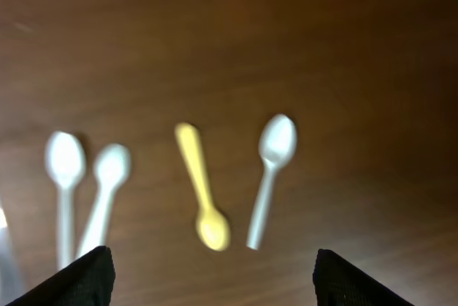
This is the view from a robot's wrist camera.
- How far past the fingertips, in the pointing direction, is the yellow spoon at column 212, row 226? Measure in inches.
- 8.3 in
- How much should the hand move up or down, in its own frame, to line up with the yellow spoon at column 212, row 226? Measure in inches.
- down: 6.0 in
